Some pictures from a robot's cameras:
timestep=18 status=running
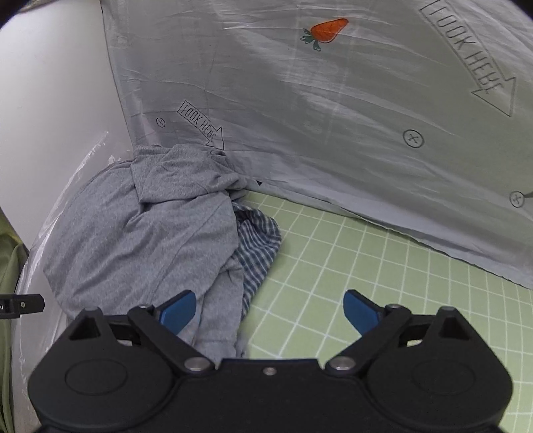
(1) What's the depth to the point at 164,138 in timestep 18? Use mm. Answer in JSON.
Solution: {"result_mm": 529}
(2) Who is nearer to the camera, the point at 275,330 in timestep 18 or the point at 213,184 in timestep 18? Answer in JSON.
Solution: {"result": "point at 275,330 in timestep 18"}
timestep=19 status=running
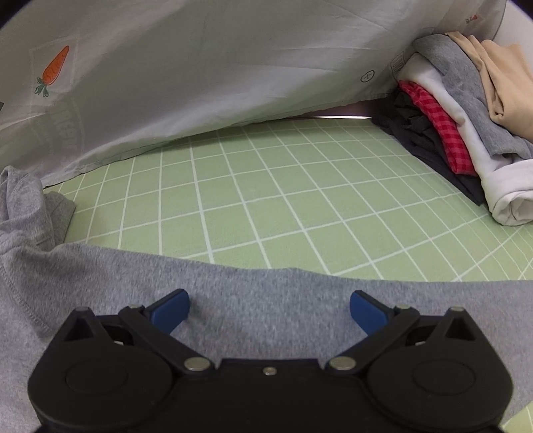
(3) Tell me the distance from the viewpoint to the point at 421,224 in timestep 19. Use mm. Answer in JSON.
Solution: {"result_mm": 212}
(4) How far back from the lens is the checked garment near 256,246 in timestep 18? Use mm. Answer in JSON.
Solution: {"result_mm": 342}
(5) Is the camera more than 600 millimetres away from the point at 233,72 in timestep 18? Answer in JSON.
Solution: {"result": false}
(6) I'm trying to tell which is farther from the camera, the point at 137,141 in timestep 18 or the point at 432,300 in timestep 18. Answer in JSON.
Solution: {"result": "point at 137,141 in timestep 18"}
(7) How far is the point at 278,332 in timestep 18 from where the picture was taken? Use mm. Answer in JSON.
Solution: {"result_mm": 271}
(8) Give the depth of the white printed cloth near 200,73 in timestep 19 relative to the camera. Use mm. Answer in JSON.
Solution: {"result_mm": 239}
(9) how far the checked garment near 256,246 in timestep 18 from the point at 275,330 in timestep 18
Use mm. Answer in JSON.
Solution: {"result_mm": 119}
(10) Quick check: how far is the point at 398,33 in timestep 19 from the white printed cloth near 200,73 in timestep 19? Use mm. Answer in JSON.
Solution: {"result_mm": 277}
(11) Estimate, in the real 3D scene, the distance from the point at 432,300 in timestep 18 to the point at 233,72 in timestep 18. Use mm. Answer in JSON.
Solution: {"result_mm": 466}
